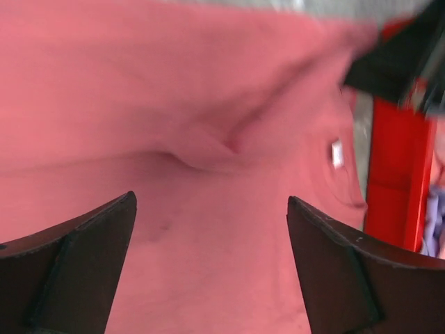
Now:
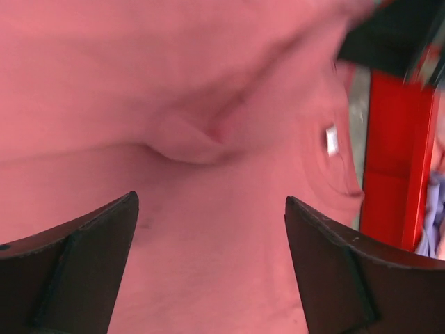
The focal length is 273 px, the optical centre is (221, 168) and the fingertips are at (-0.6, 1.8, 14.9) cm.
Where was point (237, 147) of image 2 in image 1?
[251, 157]
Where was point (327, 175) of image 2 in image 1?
[333, 186]
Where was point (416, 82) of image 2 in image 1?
[408, 108]
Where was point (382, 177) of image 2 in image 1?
[384, 190]
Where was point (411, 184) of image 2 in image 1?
[411, 197]
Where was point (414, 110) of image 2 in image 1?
[414, 129]
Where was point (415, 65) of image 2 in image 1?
[406, 94]
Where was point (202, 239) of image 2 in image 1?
[216, 241]
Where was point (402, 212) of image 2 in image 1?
[403, 223]
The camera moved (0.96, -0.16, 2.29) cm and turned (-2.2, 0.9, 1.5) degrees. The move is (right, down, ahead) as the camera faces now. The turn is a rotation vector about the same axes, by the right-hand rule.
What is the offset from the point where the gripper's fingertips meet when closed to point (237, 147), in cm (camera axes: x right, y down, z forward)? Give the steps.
In image 1: (251, 157)
Lens distortion: small
With the camera's turn undone = (251, 157) rotated by (2.2, -0.9, -1.5) degrees = (246, 146)
Shift in x = 246 - 237 = 9 px, too small to triangulate
Depth by eye ≈ 24.6 cm
Right of the camera = (x - centre x) × depth / focal length = (237 - 221) × 24.6 / 273 = 1.4 cm
Down from the camera = (y - centre y) × depth / focal length = (147 - 168) × 24.6 / 273 = -1.9 cm
From the fingertips = (right, down, depth) - fingertips = (1.4, -1.9, 24.6) - (-0.6, 1.8, 14.9) = (2.0, -3.7, 9.7) cm
Between the fingers? no
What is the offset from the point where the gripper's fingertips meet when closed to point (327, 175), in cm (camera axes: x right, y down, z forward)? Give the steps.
In image 1: (333, 186)
Lens distortion: small
With the camera's turn undone = (333, 186) rotated by (2.2, -0.9, -1.5) degrees = (328, 173)
Shift in y = 173 - 175 = -2 px, too small to triangulate
Depth by eye ≈ 31.7 cm
Right of the camera = (x - centre x) × depth / focal length = (327 - 221) × 31.7 / 273 = 12.3 cm
Down from the camera = (y - centre y) × depth / focal length = (175 - 168) × 31.7 / 273 = 0.8 cm
From the fingertips = (right, down, depth) - fingertips = (12.3, 0.8, 31.7) - (-0.6, 1.8, 14.9) = (12.9, -1.0, 16.8) cm
Between the fingers? no
